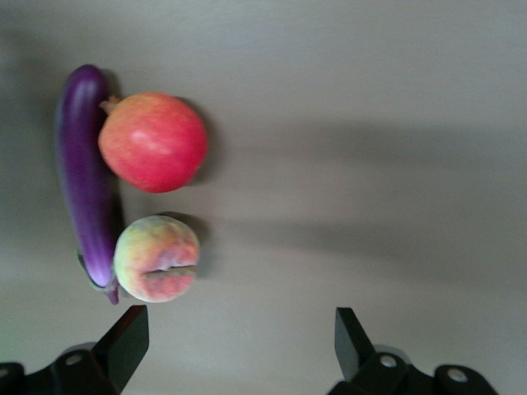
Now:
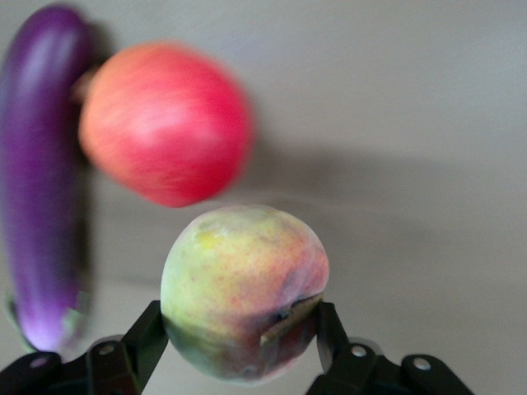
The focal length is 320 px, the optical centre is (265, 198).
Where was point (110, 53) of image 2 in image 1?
[118, 90]
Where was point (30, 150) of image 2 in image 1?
[77, 157]
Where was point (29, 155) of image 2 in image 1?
[77, 160]
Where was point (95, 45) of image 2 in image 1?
[109, 86]
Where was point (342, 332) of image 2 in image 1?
on the gripper
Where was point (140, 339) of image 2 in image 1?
on the gripper
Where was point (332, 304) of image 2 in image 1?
on the gripper
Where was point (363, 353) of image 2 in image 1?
on the gripper
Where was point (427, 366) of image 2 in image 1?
on the gripper
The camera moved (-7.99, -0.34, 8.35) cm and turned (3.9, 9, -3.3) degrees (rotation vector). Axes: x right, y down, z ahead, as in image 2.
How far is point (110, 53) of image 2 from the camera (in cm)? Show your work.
Match in image 1: (118, 90)
Lens distortion: small
With the camera's turn undone = (118, 90) rotated by (-3.9, -9, 3.3) degrees = (63, 95)
Disparity in x = 63 − 110 = -47 px
Pixels from centre = 63 − 265 = -202 px
Depth = (focal length × move right − pixels from centre × move ahead) / disparity = (320 × (-7.99) − (-202) × 8.35) / (-47) = (-2556.8 − (-1686.7)) / (-47) = -870.1 / (-47) = 18.5 cm
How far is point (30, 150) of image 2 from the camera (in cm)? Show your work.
Match in image 1: (77, 157)
Lens distortion: small
With the camera's turn undone = (77, 157) rotated by (-3.9, -9, 3.3) degrees = (6, 162)
Disparity in x = 6 − 30 = -24 px
Pixels from centre = 6 − 265 = -259 px
Depth = (focal length × move right − pixels from centre × move ahead) / disparity = (320 × (-7.99) − (-259) × 8.35) / (-24) = (-2556.8 − (-2162.65)) / (-24) = -394.15 / (-24) = 16.4 cm
